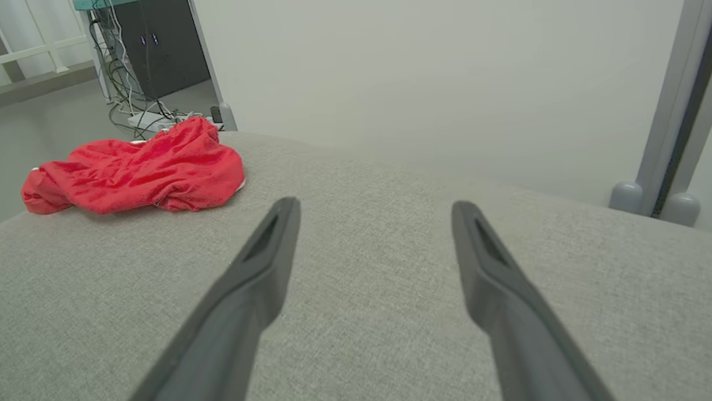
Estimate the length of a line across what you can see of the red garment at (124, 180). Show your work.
True size ≈ 22.8 cm
Endpoints: (26, 205), (237, 153)
Size in the image = √((237 − 26)² + (205 − 153)²) = 217 px
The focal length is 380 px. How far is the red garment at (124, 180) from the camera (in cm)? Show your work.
Depth = focal length × true size ÷ size in the image = 380 × 22.8 ÷ 217 = 39.9 cm
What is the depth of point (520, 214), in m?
0.322
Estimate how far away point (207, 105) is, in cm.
176.9
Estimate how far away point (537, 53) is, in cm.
54.3
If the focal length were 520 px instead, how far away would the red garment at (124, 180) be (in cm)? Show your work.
Depth = focal length × true size ÷ size in the image = 520 × 22.8 ÷ 217 = 54.6 cm
